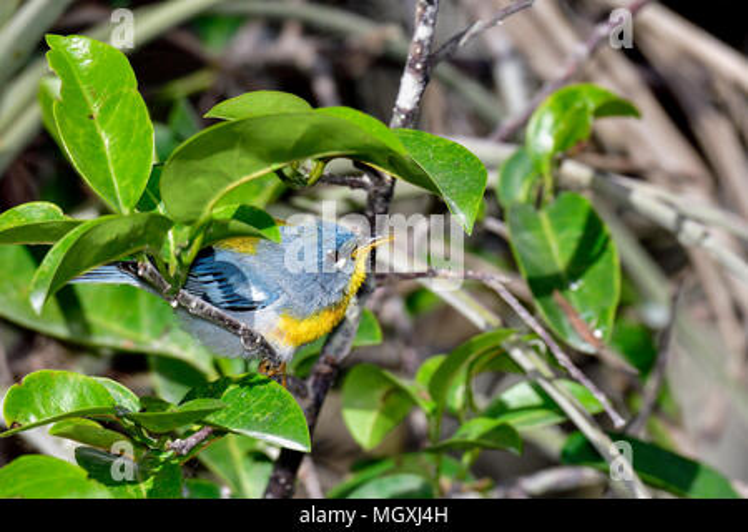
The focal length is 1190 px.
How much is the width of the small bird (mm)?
50
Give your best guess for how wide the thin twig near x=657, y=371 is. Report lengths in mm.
5
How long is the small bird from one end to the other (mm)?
106
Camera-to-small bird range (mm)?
432
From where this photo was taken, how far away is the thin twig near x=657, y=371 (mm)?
462
